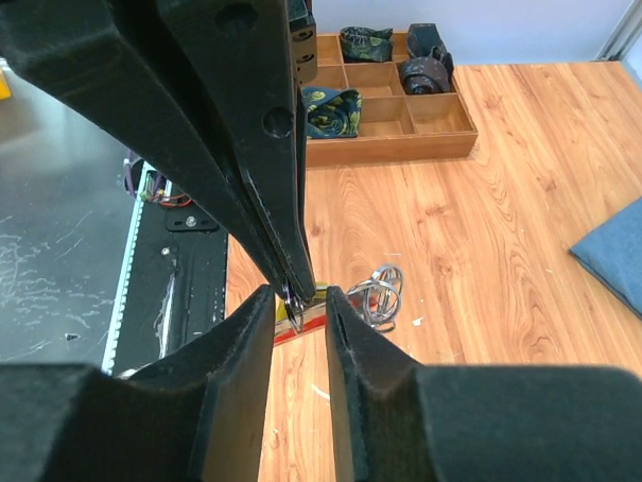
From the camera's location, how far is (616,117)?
0.688m

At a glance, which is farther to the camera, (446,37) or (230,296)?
(446,37)

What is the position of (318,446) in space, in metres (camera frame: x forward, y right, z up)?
(0.414, -0.002, -0.207)

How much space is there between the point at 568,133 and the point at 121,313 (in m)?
0.710

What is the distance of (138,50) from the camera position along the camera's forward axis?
77 millimetres

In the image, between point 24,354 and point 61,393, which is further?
point 24,354

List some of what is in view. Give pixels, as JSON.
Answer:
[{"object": "wooden compartment tray", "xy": [439, 125]}]

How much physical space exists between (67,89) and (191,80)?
0.027 metres

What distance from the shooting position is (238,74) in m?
0.087

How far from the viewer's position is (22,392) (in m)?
0.032

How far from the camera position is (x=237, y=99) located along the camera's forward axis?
94mm

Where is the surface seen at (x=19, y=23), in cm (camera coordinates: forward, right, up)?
(6.9, -5.1, 3.7)

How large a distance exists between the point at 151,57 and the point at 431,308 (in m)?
0.463

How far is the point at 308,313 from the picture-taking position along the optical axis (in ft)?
0.532

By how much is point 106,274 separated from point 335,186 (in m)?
0.323

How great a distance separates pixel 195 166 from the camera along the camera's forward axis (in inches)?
4.26

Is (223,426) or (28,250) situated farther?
(28,250)

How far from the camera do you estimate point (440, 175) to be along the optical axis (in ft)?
2.000
